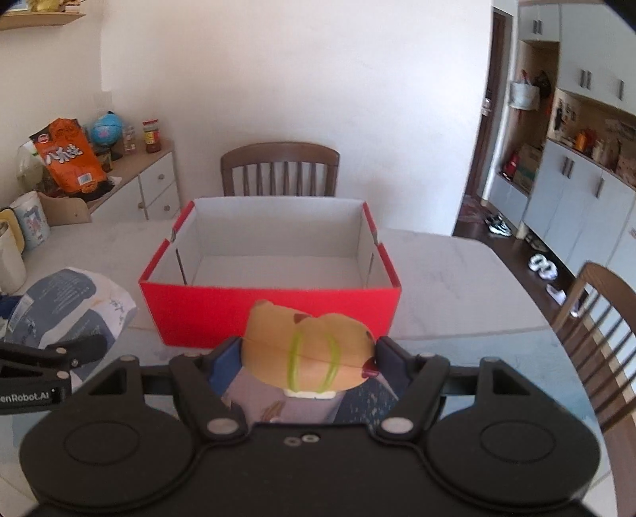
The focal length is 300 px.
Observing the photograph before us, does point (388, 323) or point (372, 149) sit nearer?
point (388, 323)

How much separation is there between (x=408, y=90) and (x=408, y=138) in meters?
0.20

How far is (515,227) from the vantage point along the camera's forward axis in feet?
7.43

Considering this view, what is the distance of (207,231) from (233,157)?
653 mm

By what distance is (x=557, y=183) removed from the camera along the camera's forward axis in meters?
1.64

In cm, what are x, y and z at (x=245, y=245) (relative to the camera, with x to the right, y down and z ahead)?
(-11.5, -4.5, 50.2)

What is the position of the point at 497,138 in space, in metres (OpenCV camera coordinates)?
(1.777, -1.279, 2.210)

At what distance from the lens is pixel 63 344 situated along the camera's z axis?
13.7cm

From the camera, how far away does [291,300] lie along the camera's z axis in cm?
29.3

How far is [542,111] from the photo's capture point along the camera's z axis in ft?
5.95

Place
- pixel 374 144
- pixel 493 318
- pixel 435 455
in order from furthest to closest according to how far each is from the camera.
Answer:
pixel 374 144
pixel 493 318
pixel 435 455

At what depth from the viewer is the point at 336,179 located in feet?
3.73

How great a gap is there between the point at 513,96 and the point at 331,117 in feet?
7.27

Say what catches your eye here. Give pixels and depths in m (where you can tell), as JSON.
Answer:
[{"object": "wooden chair", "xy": [280, 152], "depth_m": 1.067}, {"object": "soft pack", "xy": [68, 306]}, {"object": "tan toy", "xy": [308, 354], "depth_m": 0.117}]

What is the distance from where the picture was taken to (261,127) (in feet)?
3.50

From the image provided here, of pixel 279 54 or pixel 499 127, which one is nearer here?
pixel 279 54

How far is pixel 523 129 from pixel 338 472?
10.556ft

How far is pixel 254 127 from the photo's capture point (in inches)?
41.98
